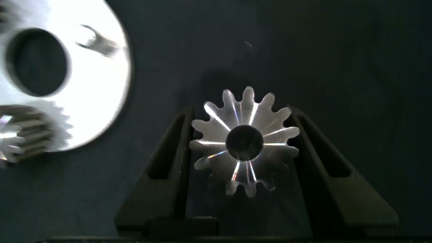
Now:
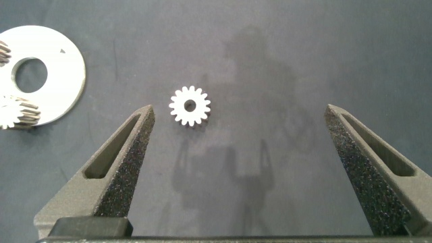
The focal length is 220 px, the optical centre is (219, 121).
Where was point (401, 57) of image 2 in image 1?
out of view
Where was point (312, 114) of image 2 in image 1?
out of view
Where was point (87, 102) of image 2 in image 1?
[128, 130]
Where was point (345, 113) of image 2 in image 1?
on the gripper
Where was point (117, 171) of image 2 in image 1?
on the gripper
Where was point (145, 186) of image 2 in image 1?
out of view
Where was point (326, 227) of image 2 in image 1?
out of view
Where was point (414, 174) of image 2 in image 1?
on the gripper
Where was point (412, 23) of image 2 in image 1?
out of view
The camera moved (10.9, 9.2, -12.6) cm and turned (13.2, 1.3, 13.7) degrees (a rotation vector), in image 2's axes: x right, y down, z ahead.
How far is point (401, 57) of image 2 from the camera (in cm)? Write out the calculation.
Match in image 1: out of view, so can't triangulate
Depth: about 31.8 cm
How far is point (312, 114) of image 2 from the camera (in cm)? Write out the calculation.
Match in image 1: out of view, so can't triangulate
Depth: about 30.5 cm
